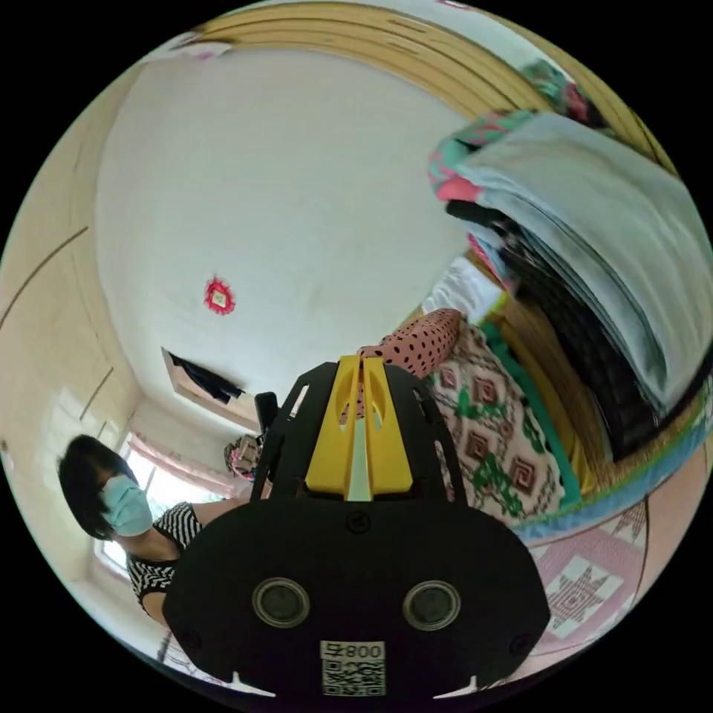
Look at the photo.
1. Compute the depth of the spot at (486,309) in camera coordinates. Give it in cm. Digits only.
61.4
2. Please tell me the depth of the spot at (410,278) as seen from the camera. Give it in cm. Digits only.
101.7
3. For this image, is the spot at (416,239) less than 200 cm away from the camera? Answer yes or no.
Yes.
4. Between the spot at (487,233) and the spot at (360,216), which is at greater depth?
spot at (360,216)
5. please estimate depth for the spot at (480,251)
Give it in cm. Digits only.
60.0
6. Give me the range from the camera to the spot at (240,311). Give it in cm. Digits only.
122.3
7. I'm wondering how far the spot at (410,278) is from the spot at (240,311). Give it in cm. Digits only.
107.5
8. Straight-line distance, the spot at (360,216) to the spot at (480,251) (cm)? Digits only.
53.2
